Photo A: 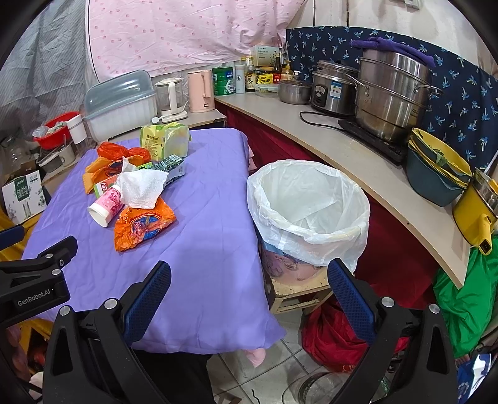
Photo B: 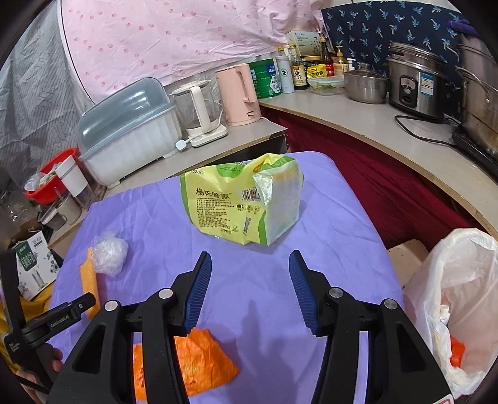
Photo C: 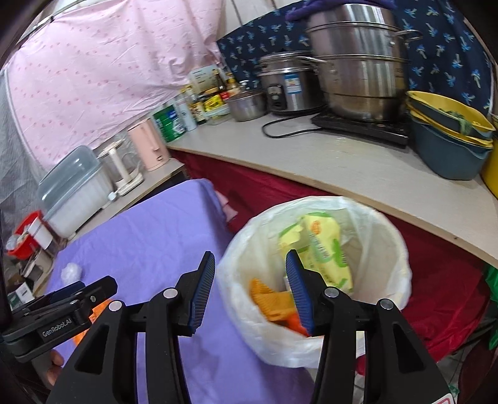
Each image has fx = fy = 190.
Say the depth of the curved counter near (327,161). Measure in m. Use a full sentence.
The camera's distance to the curved counter near (327,161) comes out to 0.374 m.
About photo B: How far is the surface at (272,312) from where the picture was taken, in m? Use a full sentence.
Relative to the camera, the surface at (272,312) sits at a depth of 0.194 m.
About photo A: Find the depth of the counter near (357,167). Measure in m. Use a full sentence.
From where the picture was taken, the counter near (357,167) is about 0.446 m away.
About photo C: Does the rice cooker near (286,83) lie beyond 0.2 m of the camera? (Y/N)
Y
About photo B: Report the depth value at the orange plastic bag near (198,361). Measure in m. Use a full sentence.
The image puts the orange plastic bag near (198,361) at a depth of 0.137 m.
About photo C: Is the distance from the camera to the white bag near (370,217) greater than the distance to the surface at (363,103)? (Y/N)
N
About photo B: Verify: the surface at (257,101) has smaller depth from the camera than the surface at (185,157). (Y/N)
N
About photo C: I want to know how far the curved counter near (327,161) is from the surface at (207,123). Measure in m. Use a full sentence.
Between the curved counter near (327,161) and the surface at (207,123), the distance is 0.810 m.
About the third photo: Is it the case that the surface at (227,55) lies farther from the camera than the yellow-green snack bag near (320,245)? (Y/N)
Y
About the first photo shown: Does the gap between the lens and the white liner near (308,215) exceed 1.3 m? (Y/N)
N
